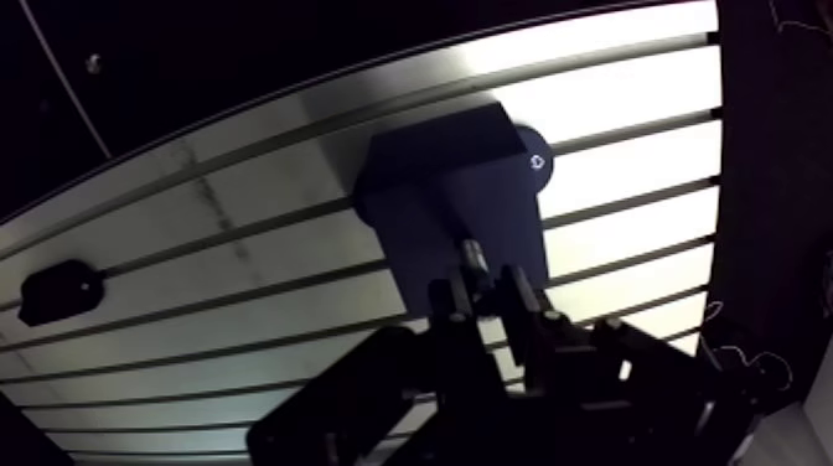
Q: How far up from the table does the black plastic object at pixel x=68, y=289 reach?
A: It stands 26 mm high.
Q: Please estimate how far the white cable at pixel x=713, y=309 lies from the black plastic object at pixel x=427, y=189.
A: Somewhere around 1976 mm.
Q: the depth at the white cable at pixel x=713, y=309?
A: I'd estimate 1655 mm.
